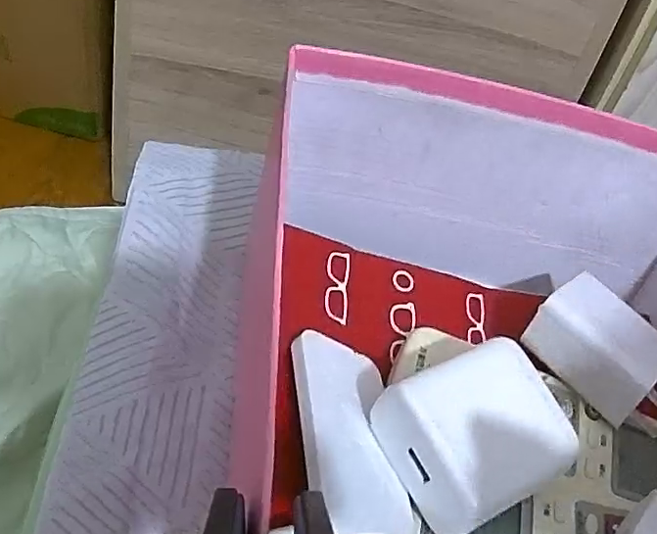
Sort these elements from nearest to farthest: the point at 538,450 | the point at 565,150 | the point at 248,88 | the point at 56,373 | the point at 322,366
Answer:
the point at 538,450 → the point at 322,366 → the point at 565,150 → the point at 56,373 → the point at 248,88

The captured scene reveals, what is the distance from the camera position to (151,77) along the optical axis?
27.20 inches

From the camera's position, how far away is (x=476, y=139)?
0.286m

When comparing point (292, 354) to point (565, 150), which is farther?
point (565, 150)

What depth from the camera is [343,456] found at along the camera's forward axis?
224 millimetres

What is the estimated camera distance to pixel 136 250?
31.3 centimetres

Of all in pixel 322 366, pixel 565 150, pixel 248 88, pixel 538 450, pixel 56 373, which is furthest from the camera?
pixel 248 88

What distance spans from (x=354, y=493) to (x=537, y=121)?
16.2 centimetres

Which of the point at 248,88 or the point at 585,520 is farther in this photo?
the point at 248,88

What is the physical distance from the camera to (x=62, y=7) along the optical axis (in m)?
0.708

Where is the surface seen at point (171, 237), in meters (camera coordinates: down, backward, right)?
(-0.014, -0.322, -0.070)

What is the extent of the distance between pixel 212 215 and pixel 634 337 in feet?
0.643

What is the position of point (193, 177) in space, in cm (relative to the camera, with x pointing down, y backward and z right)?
(-4.5, -35.4, -6.6)

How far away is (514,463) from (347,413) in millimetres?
58

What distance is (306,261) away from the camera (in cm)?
29.2

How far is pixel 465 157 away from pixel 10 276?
1.782ft

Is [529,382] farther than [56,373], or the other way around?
[56,373]

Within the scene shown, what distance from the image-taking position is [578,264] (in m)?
0.333

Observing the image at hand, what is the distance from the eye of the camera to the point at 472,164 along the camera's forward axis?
0.295 m

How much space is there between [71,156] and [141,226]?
1.906ft

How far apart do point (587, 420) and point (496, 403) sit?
73 mm

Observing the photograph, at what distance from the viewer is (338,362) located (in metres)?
0.257

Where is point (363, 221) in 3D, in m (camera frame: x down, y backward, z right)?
(-0.019, -0.313, 0.015)
